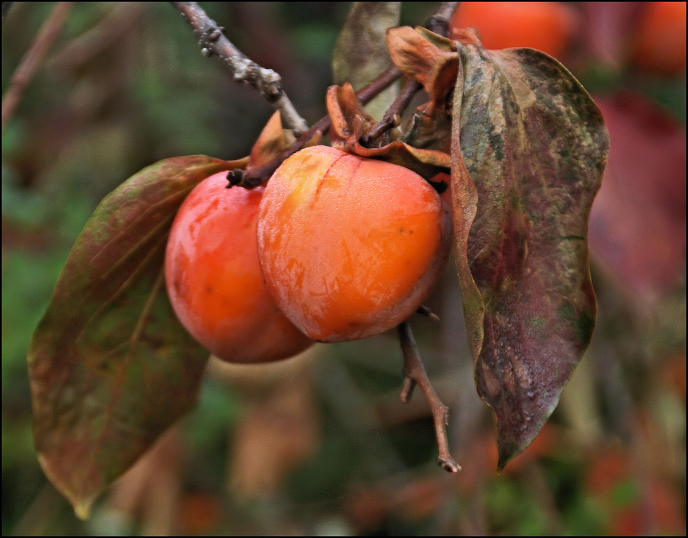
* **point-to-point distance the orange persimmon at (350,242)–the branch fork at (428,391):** 5.1 centimetres
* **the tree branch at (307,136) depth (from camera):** 33.9 centimetres
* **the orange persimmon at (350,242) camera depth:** 30.5 centimetres
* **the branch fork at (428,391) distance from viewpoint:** 31.1 centimetres
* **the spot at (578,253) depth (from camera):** 31.1 centimetres
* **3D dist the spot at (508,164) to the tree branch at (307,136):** 6.9 centimetres
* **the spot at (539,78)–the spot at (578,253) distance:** 5.7 centimetres
